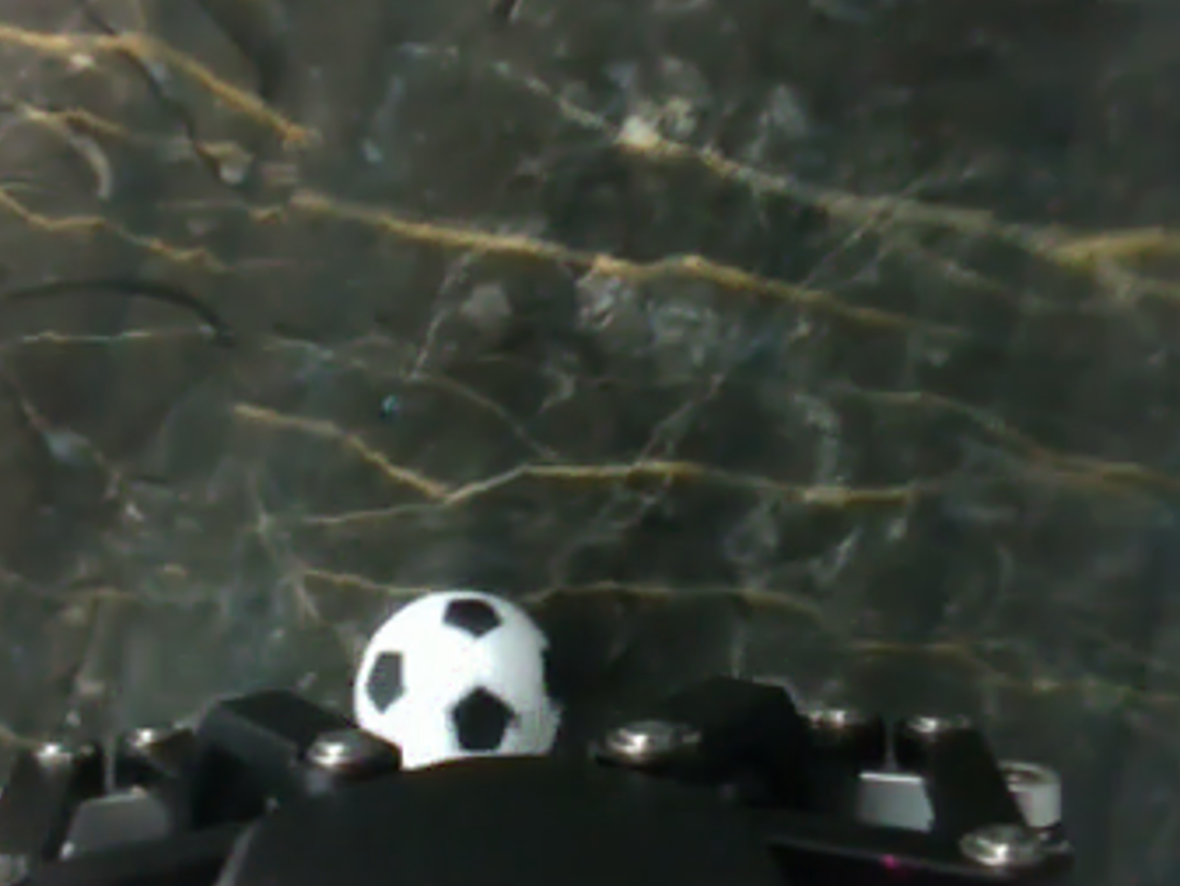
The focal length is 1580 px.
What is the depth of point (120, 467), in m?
0.296
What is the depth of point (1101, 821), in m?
0.297
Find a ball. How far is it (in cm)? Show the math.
Pixel: (449, 695)
Opposite edges: (356, 687), (548, 667)
Size in the image = √((548 − 356)² + (687 − 667)²) = 193 px
Physical size ≈ 3.3 cm
Depth = focal length × physical size / size in the image = 1580 × 3.3 / 193 = 27.0 cm
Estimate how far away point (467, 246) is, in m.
0.294
